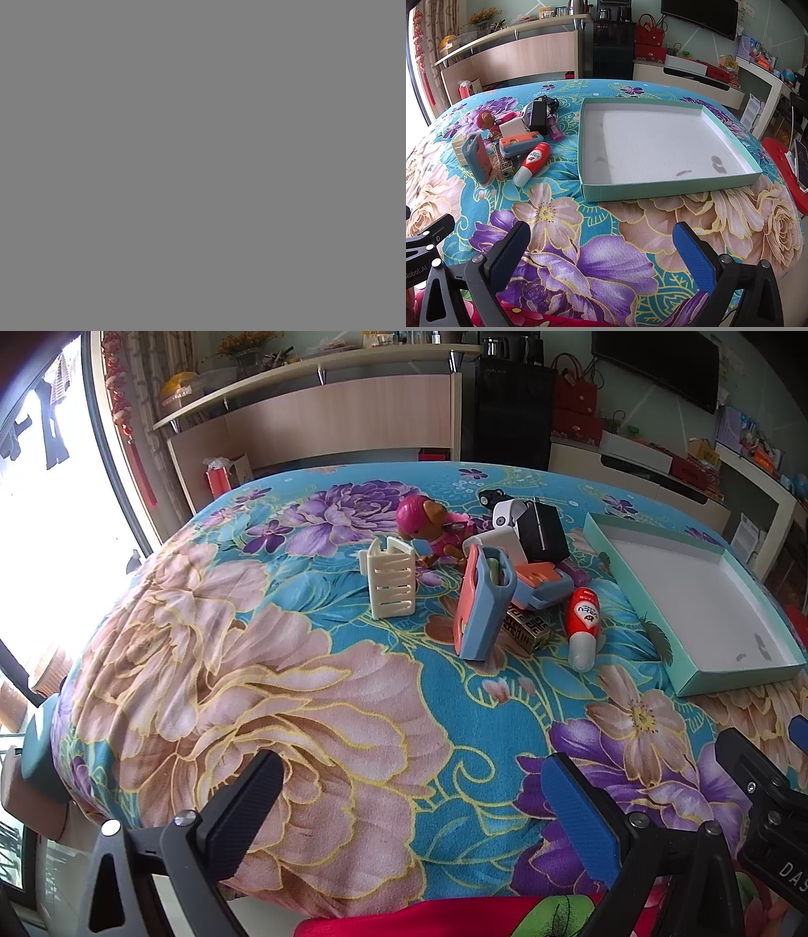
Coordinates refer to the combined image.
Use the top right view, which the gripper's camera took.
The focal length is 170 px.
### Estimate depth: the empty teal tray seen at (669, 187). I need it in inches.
Around 7.1 inches.

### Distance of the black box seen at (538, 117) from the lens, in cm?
Around 25.5 centimetres.

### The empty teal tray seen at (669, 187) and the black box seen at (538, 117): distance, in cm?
Around 22.4 centimetres.

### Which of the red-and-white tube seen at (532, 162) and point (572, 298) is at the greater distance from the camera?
The red-and-white tube seen at (532, 162).

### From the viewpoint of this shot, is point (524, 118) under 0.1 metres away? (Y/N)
N.

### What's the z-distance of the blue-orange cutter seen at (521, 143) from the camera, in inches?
Around 8.7 inches.

